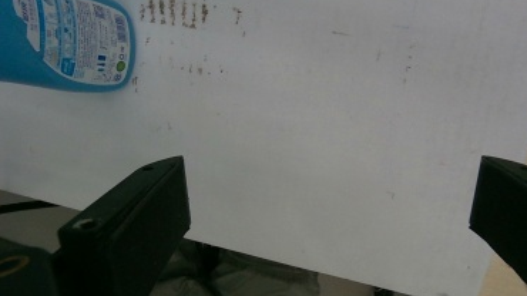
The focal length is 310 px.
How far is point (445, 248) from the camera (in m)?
0.295
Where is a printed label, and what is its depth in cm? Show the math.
Pixel: (79, 33)
Opposite edges: (28, 28), (130, 50)
Apparent size = √((130 - 28)² + (50 - 28)²) = 104 px
Real size ≈ 8.9 cm
Distance = focal length × real size / apparent size = 310 × 8.9 / 104 = 26.5 cm
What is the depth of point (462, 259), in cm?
29.4
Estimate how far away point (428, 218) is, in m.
0.293
